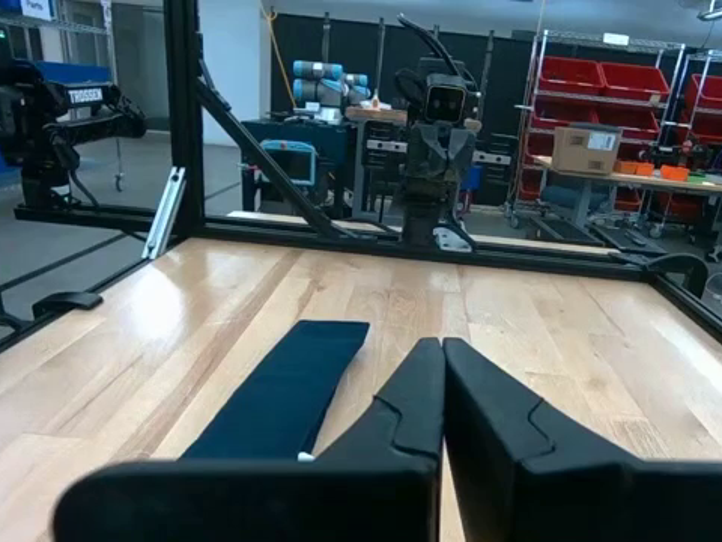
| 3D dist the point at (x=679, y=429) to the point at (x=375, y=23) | 4190 millimeters |
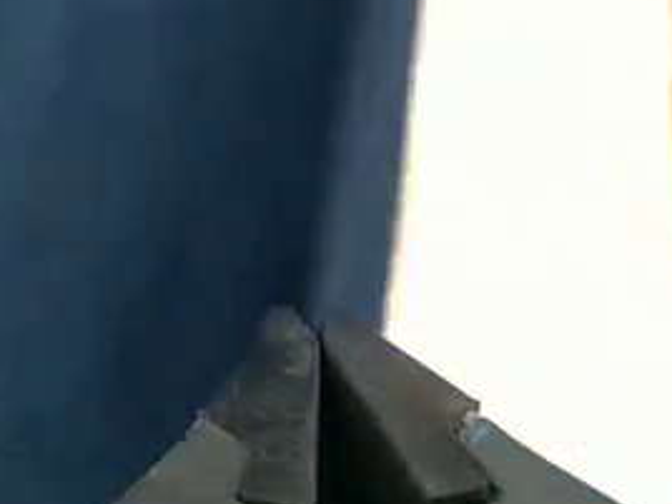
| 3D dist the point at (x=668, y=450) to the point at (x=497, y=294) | 60 millimeters |
